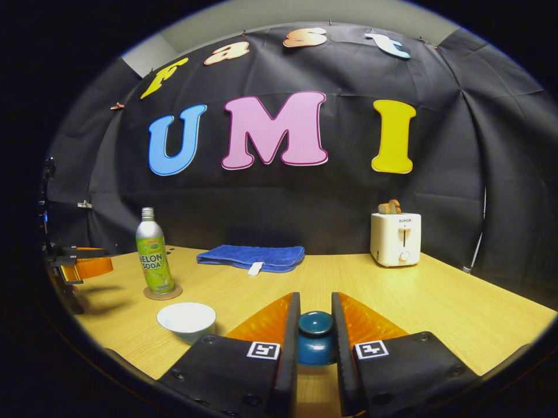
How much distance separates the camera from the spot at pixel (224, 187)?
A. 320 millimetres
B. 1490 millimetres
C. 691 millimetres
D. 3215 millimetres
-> C
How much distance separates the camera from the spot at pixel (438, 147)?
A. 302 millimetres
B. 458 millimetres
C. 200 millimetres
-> B
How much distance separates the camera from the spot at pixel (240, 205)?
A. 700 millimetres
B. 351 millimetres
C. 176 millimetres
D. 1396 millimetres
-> A
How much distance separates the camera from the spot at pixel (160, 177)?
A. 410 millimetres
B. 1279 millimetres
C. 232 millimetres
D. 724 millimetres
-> D
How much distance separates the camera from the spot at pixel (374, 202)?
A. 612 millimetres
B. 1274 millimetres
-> A
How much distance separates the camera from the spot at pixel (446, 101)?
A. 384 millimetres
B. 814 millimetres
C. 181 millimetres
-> A
